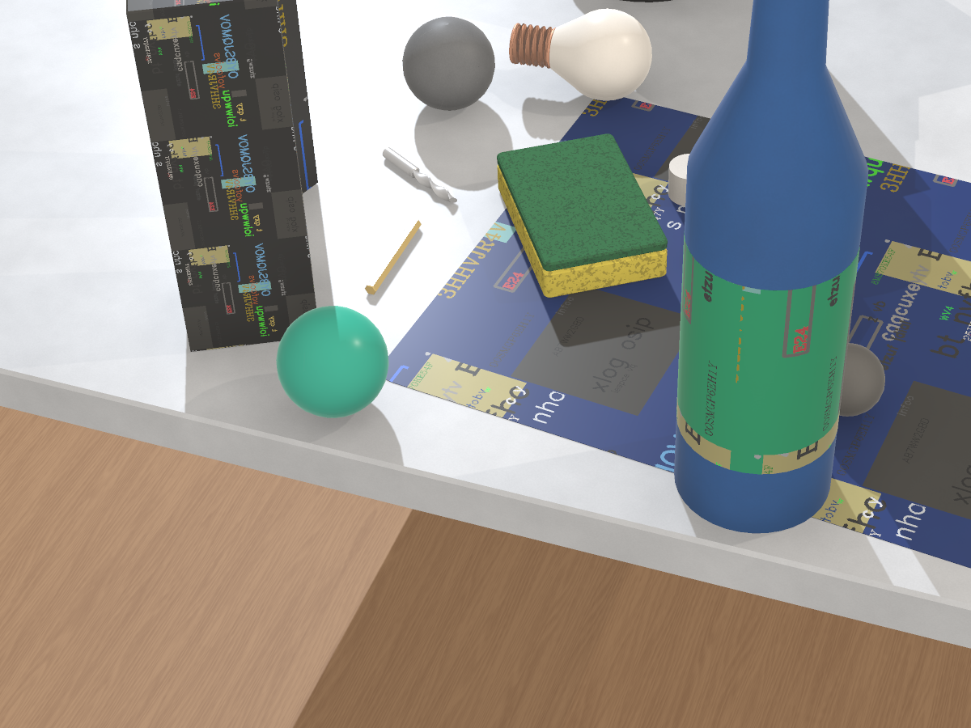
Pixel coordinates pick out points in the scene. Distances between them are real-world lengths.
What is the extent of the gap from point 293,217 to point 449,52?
0.216 metres

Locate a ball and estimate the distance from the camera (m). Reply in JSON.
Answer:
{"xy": [448, 63], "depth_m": 1.124}

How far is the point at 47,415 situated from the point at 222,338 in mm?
104

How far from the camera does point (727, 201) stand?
0.774 metres

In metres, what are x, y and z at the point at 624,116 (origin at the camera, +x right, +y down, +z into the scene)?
(0.085, -0.152, 1.153)

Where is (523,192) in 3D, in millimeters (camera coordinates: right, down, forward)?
(21, -97, 1057)

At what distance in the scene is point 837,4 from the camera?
1239 millimetres

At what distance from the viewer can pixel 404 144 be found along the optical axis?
1.140m

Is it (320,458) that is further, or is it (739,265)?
(320,458)

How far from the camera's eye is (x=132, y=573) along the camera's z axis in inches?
79.04

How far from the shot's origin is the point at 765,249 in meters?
0.778

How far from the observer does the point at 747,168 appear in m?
0.765

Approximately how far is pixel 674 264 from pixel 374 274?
16.6cm

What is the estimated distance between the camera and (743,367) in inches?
32.47

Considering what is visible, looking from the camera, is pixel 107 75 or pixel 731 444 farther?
pixel 107 75

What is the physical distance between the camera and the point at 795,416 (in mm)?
843

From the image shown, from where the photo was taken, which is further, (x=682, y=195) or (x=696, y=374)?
(x=682, y=195)

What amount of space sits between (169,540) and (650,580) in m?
0.522
